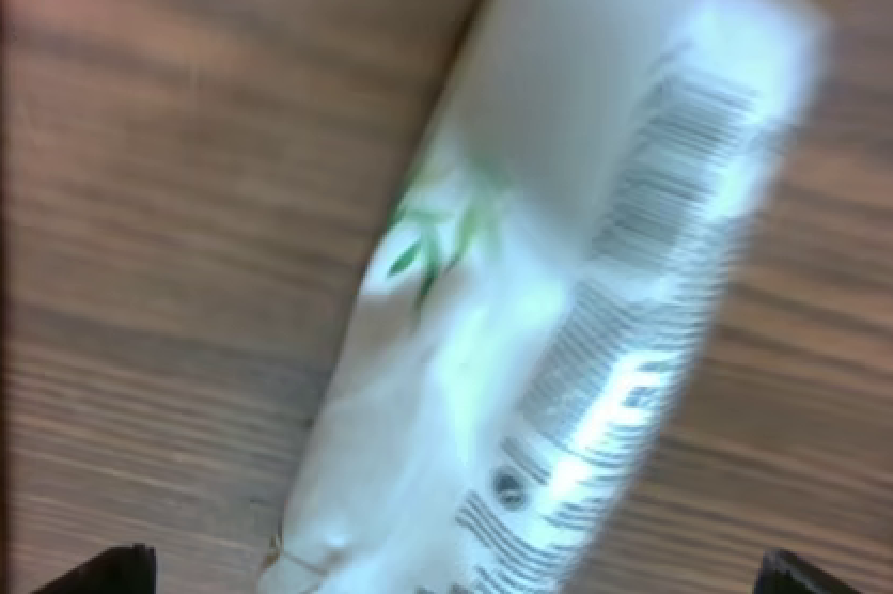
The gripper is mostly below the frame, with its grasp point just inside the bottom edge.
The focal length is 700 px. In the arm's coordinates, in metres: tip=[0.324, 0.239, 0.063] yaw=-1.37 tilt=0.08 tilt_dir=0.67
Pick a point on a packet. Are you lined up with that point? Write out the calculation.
Packet: pixel (641, 60)
Spot straight below the gripper: (461, 379)
Gap right in the image ≈ 0.026 m
Gap up in the image ≈ 0.068 m
Image right, in the arm's axes = (cos(yaw), sin(yaw)) = (cos(-1.37), sin(-1.37)) = (0.199, -0.980)
Image up, in the arm's axes = (-sin(yaw), cos(yaw)) = (0.980, 0.199)
Move = gap right · image right + gap up · image up = 0.026 · (0.199, -0.980) + 0.068 · (0.980, 0.199) = (0.072, -0.012) m
New position = tip + move = (0.324, 0.239) + (0.072, -0.012) = (0.396, 0.227) m
Length of the move = √(0.072² + (-0.012)²) = 0.073 m
Lined up (within 0.02 m)? 0.073 ≥ 0.02, so no
